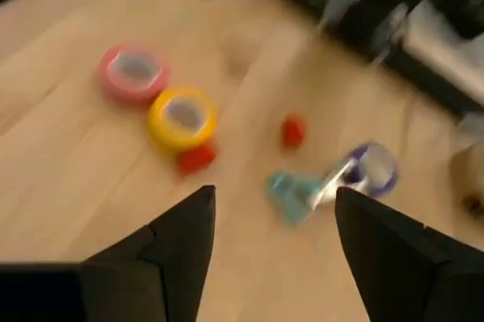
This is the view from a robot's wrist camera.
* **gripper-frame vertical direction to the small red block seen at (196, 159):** Down.
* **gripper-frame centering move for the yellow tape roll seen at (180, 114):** Left by 3.0 inches, down by 0.9 inches.
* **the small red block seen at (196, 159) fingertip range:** 7.3 inches.
